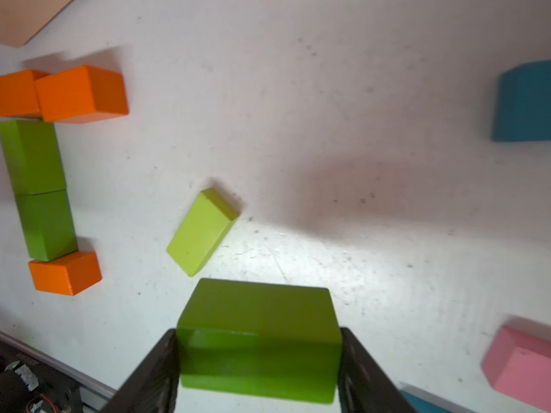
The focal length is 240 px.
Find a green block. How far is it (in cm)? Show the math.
Position in the image: (258, 333)
Edge pixels: (176, 330), (341, 347)
Span in the image = √((341 − 176)² + (347 − 330)²) = 166 px
Real span ≈ 6.0 cm
Distance from the camera = focal length × real span ÷ span in the image = 240 × 6.0 ÷ 166 = 8.7 cm
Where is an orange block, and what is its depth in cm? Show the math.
Position in the image: (80, 94)
Edge pixels: (40, 102), (123, 87)
Span in the image = √((123 − 40)² + (102 − 87)²) = 84 px
Real span ≈ 6.5 cm
Distance from the camera = focal length × real span ÷ span in the image = 240 × 6.5 ÷ 84 = 18.6 cm
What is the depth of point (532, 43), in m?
0.11
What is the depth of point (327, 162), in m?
0.15
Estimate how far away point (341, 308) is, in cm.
16.6
